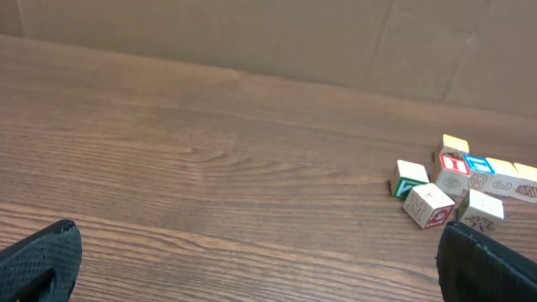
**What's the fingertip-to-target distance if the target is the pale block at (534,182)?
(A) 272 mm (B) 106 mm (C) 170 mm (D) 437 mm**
D

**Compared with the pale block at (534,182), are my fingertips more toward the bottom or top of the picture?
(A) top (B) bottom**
B

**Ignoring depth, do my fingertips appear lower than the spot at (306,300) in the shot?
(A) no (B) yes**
A

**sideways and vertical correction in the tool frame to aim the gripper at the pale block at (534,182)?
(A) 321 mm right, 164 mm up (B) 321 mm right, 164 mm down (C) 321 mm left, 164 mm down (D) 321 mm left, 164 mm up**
B

